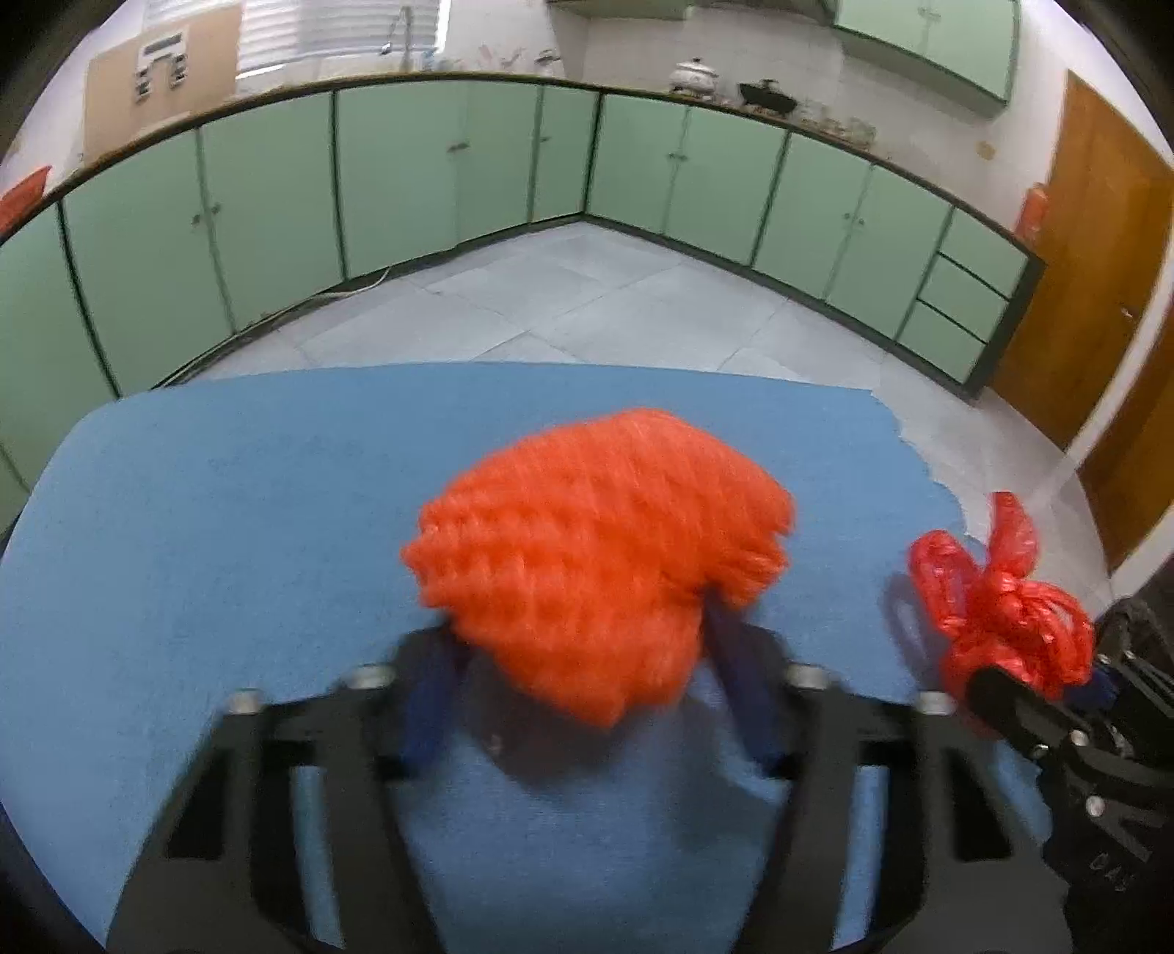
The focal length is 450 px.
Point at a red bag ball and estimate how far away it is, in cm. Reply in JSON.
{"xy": [572, 555], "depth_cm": 8.9}
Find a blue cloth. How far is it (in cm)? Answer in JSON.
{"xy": [210, 541], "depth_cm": 12.9}
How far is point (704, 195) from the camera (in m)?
1.710
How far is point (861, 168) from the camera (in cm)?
121.9
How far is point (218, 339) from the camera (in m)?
0.972
